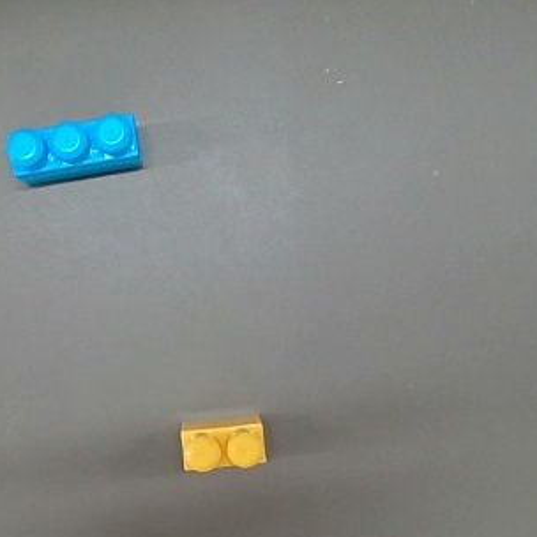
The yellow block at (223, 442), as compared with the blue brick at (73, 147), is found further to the right in the image.
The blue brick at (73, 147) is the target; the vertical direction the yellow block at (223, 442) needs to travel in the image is up.
